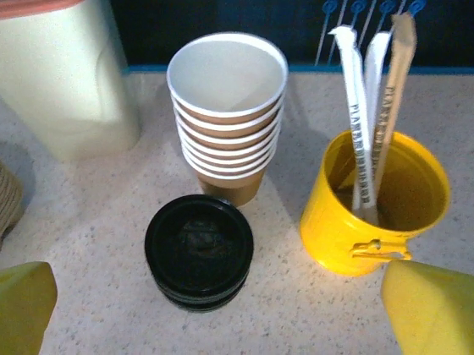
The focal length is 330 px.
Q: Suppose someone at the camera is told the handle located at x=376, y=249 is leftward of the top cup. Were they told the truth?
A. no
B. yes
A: A
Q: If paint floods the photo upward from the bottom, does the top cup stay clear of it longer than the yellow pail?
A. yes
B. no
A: A
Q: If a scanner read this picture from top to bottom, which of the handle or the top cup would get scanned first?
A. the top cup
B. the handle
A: A
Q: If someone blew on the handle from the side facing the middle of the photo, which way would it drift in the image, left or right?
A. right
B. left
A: A
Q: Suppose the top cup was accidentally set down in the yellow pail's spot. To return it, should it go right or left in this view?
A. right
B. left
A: B
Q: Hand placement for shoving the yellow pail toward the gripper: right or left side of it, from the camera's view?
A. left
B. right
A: B
